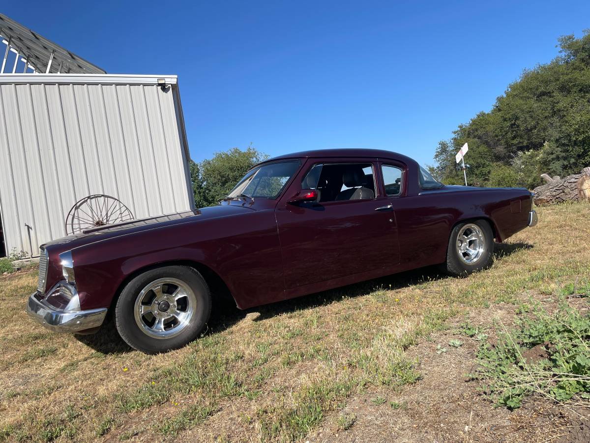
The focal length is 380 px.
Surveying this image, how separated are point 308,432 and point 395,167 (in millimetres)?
3145

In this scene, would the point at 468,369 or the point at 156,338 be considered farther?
the point at 156,338

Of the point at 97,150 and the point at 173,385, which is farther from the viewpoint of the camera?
the point at 97,150

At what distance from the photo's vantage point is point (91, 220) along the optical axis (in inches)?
358

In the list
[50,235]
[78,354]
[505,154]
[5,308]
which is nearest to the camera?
[78,354]

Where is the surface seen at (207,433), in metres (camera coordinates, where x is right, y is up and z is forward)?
(-0.47, -1.13, 2.04)

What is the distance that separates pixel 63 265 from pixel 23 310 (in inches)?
111

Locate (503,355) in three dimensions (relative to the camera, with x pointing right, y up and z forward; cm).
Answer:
(115, -74, 211)

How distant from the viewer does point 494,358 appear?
2141mm

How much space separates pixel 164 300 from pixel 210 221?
750mm

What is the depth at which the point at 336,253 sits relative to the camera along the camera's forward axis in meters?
3.68

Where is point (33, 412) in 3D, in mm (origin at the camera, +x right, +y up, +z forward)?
(-1666, -1216, 2432)

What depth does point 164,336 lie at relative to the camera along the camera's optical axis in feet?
10.3

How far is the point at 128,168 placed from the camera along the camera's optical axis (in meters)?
9.51

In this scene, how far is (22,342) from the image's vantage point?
377 cm

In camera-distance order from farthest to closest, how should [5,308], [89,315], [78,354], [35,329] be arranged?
[5,308]
[35,329]
[78,354]
[89,315]

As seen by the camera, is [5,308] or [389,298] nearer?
[389,298]

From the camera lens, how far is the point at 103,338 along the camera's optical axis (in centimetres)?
365

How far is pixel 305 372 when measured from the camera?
2.56 meters

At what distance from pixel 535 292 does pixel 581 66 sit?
164ft

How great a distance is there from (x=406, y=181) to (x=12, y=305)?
5.40 m

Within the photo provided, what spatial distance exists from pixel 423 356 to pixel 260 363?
3.71 feet

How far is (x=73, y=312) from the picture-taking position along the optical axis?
2836mm
